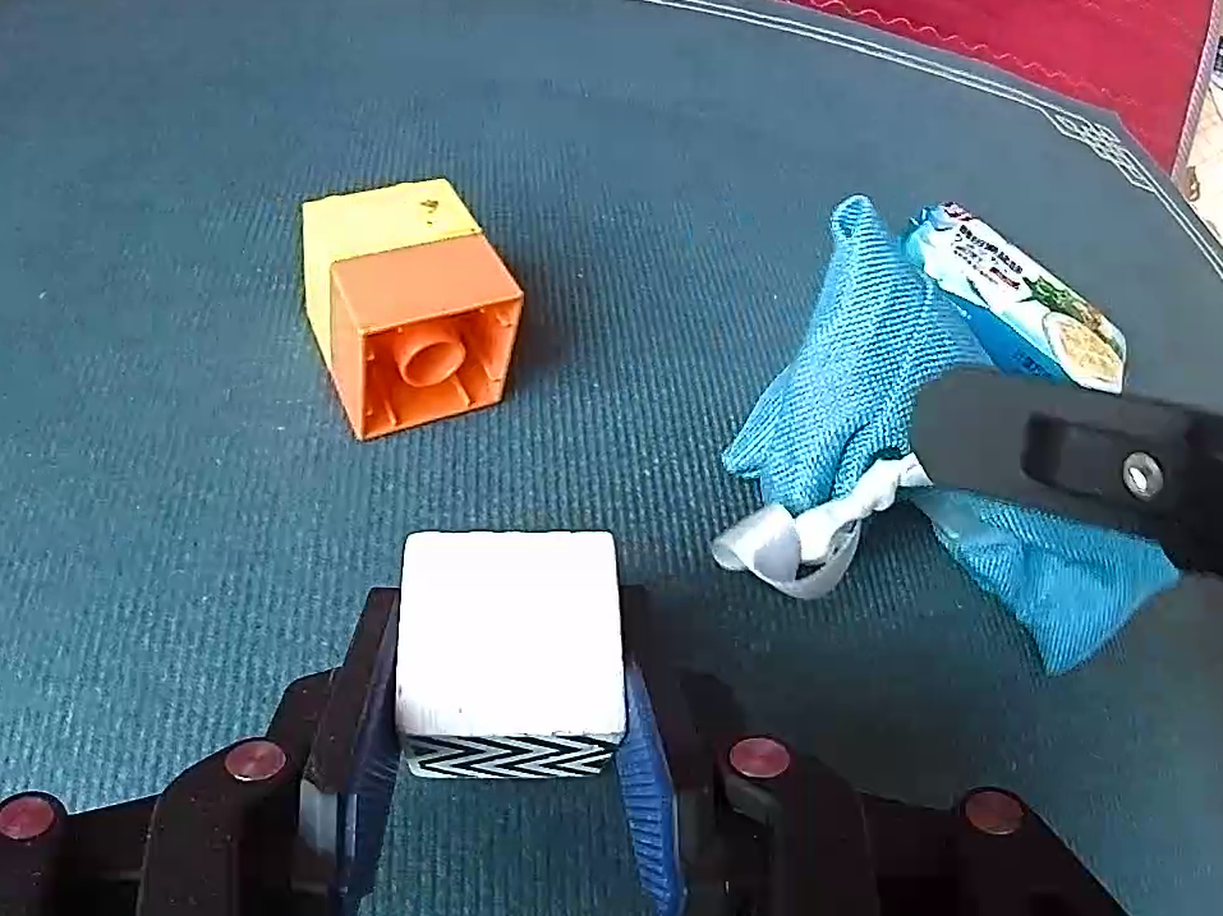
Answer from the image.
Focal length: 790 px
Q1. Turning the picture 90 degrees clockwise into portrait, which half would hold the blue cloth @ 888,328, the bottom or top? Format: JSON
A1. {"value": "bottom"}

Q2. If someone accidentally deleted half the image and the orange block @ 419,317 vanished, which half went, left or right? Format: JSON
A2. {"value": "left"}

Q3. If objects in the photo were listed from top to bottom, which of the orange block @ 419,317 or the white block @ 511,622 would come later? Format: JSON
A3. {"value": "the white block"}

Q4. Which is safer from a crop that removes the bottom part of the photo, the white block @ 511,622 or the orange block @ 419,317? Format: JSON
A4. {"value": "the orange block"}

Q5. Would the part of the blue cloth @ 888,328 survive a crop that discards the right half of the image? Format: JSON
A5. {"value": "no"}

